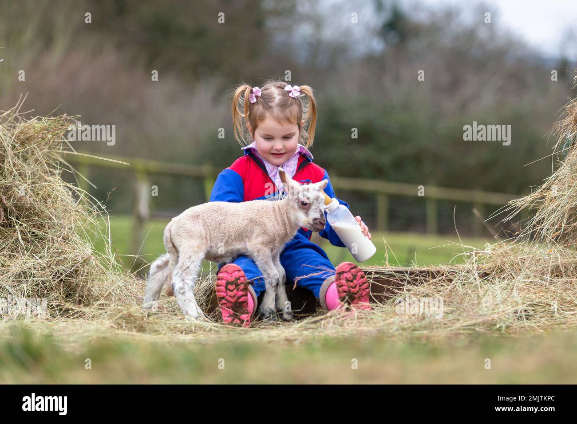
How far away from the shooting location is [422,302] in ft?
13.0

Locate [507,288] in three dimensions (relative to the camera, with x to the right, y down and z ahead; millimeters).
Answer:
(1478, 515, 4184)

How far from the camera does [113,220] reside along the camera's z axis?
12.6 m

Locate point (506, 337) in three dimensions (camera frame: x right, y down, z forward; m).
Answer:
(1.13, 0.65, 3.21)

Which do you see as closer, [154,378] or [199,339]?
[154,378]

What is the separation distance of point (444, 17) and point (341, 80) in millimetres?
5870

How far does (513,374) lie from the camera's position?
2.41 meters

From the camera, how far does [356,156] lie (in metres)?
16.1

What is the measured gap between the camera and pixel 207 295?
449 centimetres

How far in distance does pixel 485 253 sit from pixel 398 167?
12.1m

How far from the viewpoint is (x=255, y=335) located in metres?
3.34

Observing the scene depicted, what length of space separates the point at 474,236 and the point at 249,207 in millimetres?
12758

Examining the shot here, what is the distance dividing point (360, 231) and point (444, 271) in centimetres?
76

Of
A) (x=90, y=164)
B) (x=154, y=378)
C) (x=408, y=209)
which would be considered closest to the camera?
(x=154, y=378)

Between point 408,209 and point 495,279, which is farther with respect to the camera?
point 408,209

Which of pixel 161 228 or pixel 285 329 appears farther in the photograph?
pixel 161 228

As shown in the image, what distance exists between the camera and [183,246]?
151 inches

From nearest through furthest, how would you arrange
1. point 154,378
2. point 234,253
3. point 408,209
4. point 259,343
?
1. point 154,378
2. point 259,343
3. point 234,253
4. point 408,209

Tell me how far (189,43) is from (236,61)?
177cm

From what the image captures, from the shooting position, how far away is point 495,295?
13.0 ft

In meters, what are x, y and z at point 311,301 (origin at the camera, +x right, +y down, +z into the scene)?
(0.17, 0.64, 4.44)

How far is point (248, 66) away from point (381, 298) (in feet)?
56.4

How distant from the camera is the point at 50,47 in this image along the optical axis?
18.0m
